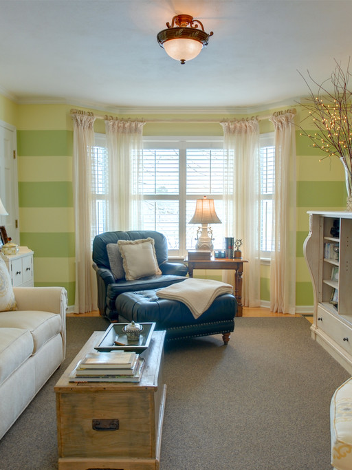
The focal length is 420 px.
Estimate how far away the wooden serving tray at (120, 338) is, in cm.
251.8
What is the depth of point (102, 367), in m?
2.033
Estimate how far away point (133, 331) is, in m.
2.504
